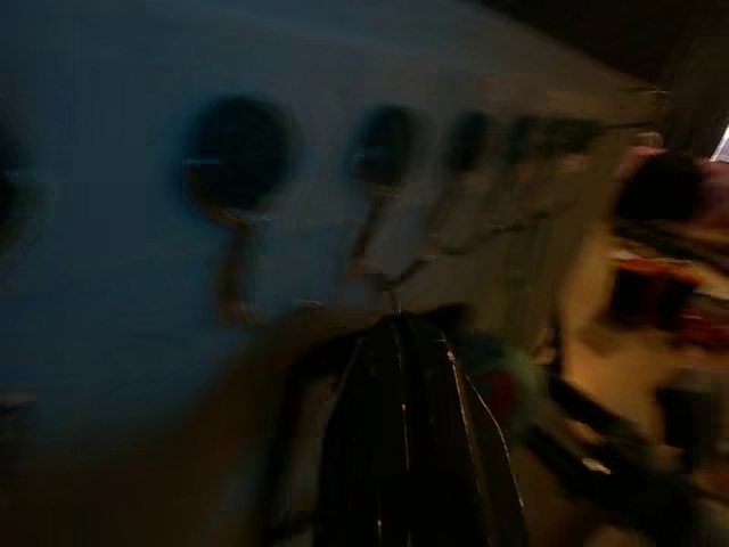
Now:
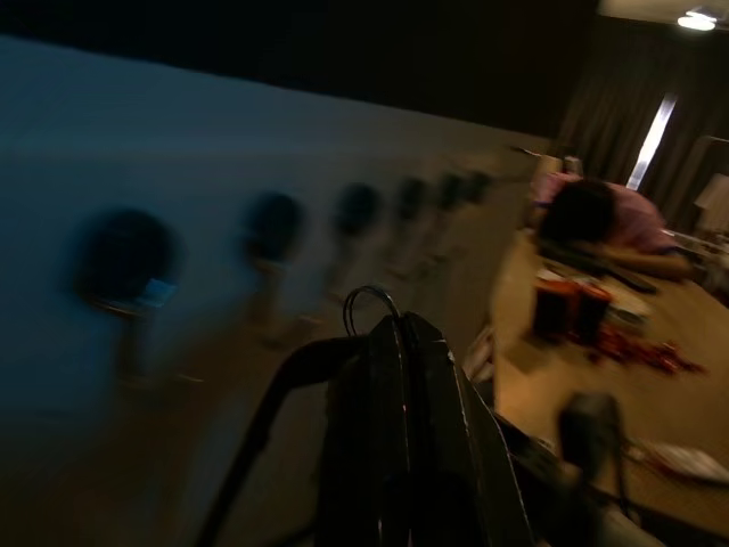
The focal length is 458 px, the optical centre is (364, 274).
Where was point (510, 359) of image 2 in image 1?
[584, 340]
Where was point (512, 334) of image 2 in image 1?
[584, 315]
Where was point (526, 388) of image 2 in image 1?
[601, 370]
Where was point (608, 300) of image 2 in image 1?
[695, 284]
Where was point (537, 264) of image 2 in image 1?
[613, 243]
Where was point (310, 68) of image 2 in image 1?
out of view
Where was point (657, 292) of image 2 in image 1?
out of view
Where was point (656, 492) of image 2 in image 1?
out of view
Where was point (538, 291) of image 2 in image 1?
[617, 270]
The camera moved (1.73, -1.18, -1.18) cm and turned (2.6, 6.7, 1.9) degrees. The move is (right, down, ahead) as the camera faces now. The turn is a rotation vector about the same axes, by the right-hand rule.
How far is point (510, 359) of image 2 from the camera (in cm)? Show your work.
In image 1: (584, 340)
Lens distortion: small
Without the rotation = (584, 340) rotated by (-2.6, -6.7, -1.9) degrees = (525, 352)
Disparity in x = 525 - 510 = 15 px
Pixels from centre = 525 - 364 = 161 px
Depth = (focal length * move right - pixels from centre * move ahead) / disparity = (458 * 1.73 - 161 * (-1.18)) / 15 = (792.34 - (-189.98)) / 15 = 982.32 / 15 = 65.5 cm
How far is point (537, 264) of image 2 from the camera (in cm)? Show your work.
In image 1: (613, 243)
Lens distortion: small
Without the rotation = (613, 243) rotated by (-2.6, -6.7, -1.9) degrees = (546, 258)
Disparity in x = 546 - 537 = 9 px, too small to triangulate
Depth ≈ 99.2 cm
